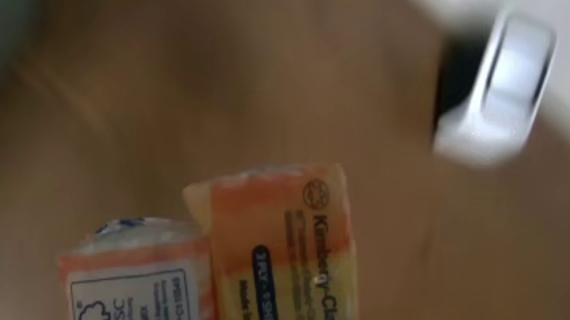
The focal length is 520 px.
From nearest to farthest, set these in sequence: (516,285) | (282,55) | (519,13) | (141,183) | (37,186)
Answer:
(37,186)
(141,183)
(282,55)
(519,13)
(516,285)

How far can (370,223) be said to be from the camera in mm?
551

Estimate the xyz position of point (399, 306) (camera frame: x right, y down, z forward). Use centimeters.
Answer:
(11.6, 15.2, 54.8)

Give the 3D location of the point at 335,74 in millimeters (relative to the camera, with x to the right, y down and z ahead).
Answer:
(51, -89, 568)

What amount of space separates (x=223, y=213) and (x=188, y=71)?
43.1 centimetres

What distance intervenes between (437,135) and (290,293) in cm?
55.2

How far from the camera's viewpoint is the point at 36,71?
417mm

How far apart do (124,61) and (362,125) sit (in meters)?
0.258

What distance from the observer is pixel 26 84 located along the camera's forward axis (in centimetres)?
41.0

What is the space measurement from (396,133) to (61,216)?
0.364 m

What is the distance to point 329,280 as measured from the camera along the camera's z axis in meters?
0.073

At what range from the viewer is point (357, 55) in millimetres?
588

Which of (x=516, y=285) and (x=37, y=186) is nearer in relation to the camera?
(x=37, y=186)

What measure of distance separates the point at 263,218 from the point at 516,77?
22.01 inches

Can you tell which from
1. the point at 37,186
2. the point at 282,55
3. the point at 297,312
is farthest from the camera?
the point at 282,55

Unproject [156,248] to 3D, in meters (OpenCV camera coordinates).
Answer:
(-0.018, 0.012, 0.069)

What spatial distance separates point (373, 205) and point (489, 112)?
0.149 meters

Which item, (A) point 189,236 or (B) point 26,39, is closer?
(A) point 189,236

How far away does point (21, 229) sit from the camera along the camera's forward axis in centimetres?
38.4

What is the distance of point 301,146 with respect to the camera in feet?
1.736

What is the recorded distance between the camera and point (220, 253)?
0.234 ft

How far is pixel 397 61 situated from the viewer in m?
0.615
